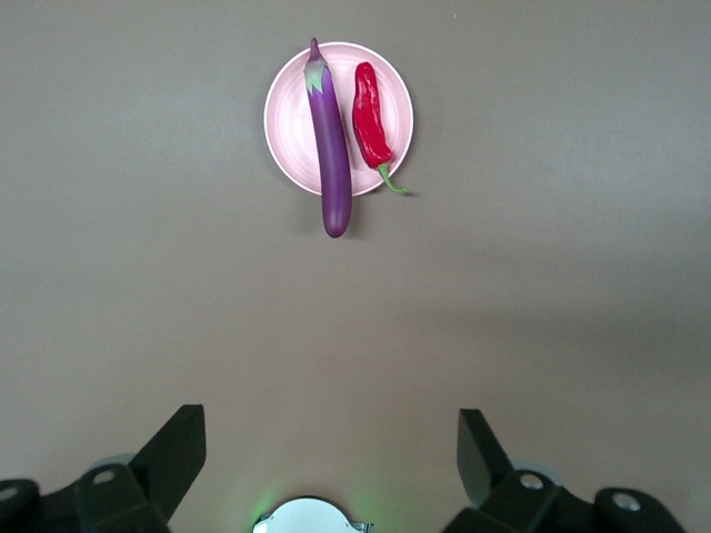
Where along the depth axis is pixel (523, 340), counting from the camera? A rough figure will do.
I'd estimate 65 cm.
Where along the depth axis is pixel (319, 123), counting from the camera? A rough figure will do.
I'd estimate 55 cm.
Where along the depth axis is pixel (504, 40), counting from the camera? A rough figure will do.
I'd estimate 57 cm.
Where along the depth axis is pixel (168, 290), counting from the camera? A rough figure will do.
I'd estimate 65 cm.
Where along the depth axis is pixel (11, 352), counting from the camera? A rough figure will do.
I'd estimate 68 cm.
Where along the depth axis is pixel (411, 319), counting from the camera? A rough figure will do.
I'd estimate 65 cm.
